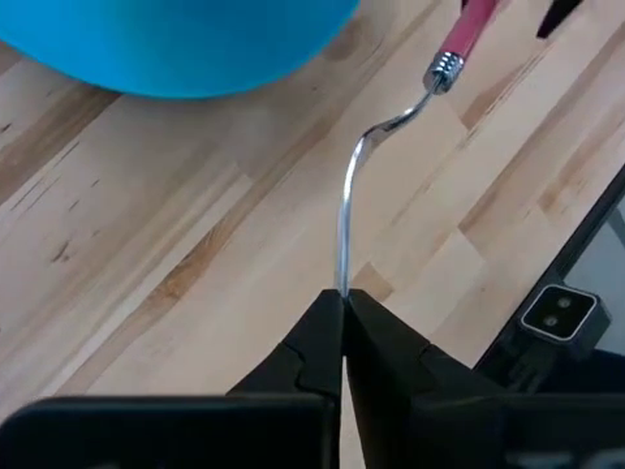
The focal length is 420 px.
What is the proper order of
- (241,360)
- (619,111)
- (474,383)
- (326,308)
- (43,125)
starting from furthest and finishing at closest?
(619,111)
(241,360)
(43,125)
(326,308)
(474,383)

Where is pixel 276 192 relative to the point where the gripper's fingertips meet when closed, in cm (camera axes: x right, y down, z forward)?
(-3.3, -4.7, 16.3)

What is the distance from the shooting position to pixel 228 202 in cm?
26.2

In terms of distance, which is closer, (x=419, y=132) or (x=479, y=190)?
(x=419, y=132)

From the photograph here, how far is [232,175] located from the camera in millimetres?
262

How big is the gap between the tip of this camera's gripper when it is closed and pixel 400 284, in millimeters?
209

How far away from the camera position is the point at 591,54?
0.362 m

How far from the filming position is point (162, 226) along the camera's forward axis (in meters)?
0.250

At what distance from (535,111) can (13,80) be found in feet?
1.185

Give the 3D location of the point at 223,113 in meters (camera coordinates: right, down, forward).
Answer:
(-0.054, -0.073, 0.257)

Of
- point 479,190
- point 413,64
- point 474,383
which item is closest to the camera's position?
point 474,383

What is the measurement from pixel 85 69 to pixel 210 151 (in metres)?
0.077

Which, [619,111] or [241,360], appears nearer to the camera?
[241,360]

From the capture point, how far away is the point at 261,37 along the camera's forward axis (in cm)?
24.7

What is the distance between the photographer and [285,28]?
24.8 cm

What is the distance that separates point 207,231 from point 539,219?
27.3 centimetres

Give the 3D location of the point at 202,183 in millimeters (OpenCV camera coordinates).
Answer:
(-67, -31, 256)

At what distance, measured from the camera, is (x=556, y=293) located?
1.094ft

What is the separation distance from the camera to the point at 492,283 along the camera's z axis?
34.0cm

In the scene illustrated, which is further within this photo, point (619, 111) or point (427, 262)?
point (619, 111)

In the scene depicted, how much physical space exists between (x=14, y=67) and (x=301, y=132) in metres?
0.160

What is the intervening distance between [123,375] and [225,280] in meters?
0.082

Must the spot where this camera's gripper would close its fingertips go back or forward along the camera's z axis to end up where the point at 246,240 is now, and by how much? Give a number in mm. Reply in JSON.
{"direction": "forward", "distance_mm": 159}

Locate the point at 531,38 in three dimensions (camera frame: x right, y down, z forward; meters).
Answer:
(0.175, -0.157, 0.335)

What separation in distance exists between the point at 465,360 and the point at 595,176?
8.03 inches

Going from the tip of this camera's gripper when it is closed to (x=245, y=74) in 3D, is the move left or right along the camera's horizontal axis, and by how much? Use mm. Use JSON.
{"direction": "left", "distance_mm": 47}

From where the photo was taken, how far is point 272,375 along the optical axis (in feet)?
0.203
